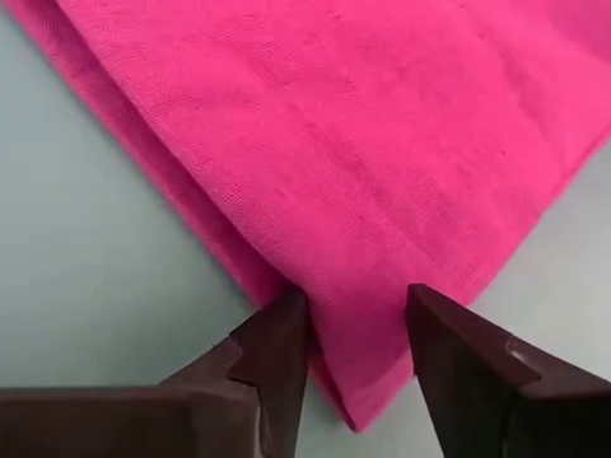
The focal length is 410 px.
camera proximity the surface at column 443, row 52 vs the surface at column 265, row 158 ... surface at column 265, row 158
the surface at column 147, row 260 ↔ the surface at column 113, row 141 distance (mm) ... 36
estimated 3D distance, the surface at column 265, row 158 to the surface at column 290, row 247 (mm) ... 28
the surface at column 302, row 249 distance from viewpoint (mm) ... 119
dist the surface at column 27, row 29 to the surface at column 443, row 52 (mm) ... 134
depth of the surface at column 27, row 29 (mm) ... 112
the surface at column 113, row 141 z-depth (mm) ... 119
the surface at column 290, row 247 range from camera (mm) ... 118
